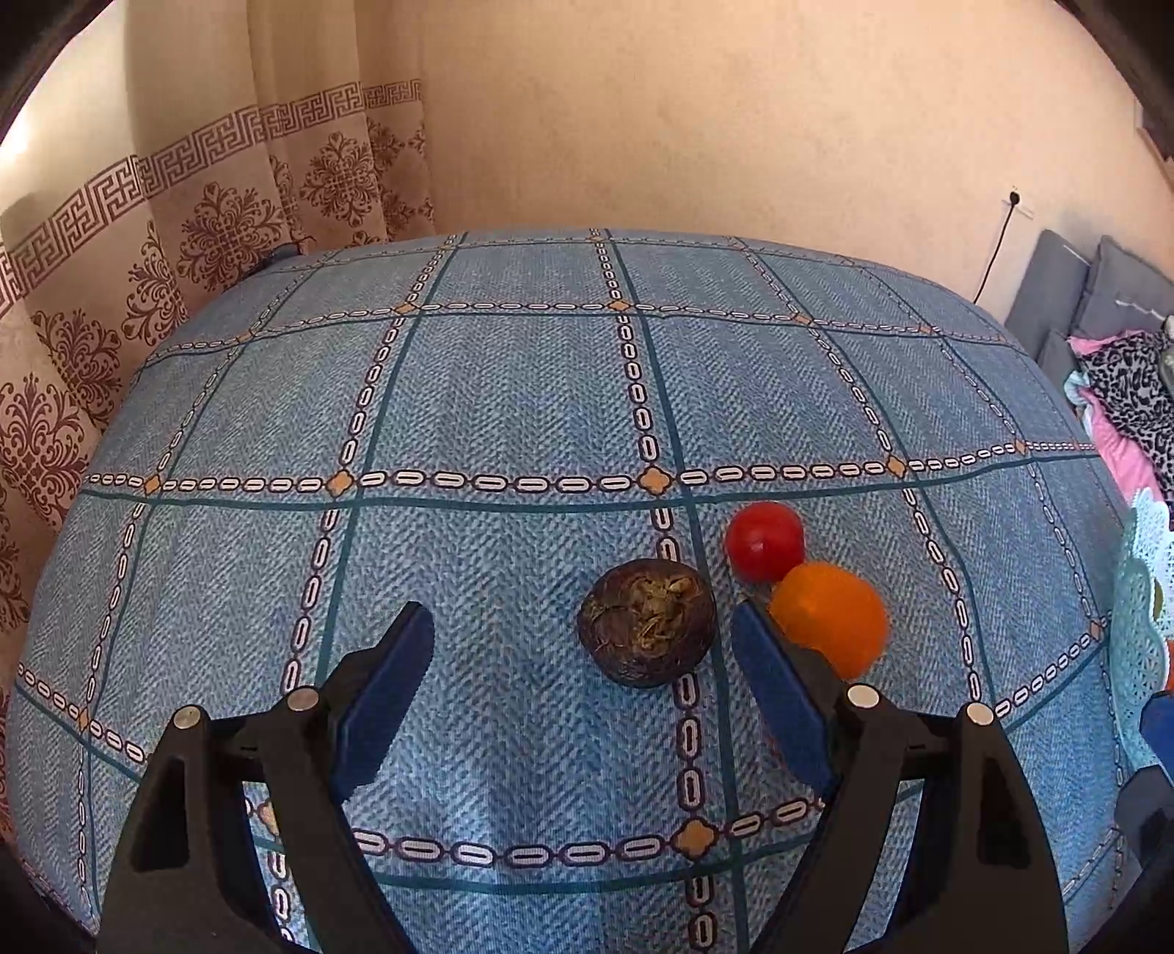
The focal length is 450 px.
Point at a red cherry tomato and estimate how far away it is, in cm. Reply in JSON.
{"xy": [764, 534], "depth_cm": 13.9}
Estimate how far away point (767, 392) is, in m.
0.208
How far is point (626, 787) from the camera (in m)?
0.107
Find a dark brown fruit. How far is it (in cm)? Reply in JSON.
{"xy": [646, 624], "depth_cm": 11.8}
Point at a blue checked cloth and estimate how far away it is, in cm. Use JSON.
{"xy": [467, 425], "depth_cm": 18.6}
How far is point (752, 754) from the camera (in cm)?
11.3
